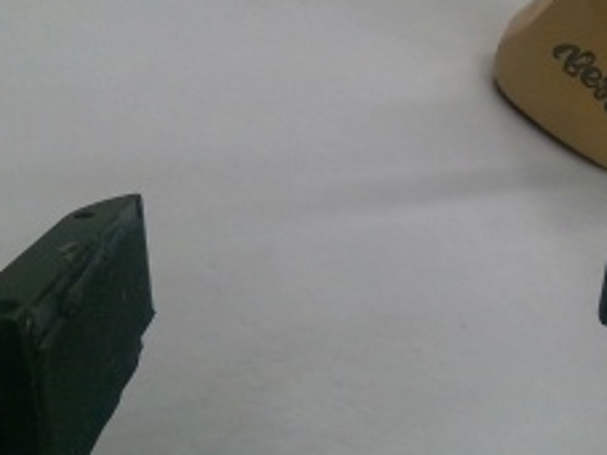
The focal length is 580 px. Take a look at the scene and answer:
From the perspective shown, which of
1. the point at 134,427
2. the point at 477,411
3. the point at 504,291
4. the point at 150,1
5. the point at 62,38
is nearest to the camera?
the point at 134,427

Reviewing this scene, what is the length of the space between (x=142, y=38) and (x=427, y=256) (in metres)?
0.127

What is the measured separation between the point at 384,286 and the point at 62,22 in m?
0.145

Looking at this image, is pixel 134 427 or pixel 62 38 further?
pixel 62 38

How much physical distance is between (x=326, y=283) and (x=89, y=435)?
0.309 feet

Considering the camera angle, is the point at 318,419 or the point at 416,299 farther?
the point at 416,299

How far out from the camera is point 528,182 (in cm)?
20.9

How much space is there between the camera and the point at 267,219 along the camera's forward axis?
0.172m

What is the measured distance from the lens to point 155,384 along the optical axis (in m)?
0.137

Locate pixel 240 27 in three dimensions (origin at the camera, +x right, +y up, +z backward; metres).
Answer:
(-0.024, 0.078, -0.225)

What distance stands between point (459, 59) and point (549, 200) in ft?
0.254

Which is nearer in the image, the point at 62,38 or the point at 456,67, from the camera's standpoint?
the point at 62,38

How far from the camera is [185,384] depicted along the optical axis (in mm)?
138

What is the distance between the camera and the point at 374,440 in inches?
5.55

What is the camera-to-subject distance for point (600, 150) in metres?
0.214

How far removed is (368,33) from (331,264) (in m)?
0.120

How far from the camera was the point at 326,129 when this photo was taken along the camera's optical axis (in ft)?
0.662

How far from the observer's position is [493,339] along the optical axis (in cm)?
16.6

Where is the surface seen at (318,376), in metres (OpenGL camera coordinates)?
(0.004, -0.038, -0.147)

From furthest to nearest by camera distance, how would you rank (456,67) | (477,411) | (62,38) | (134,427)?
(456,67), (62,38), (477,411), (134,427)

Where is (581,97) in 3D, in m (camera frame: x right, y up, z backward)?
(0.101, 0.047, -0.205)

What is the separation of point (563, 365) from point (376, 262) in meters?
0.062

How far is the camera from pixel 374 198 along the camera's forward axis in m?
0.187
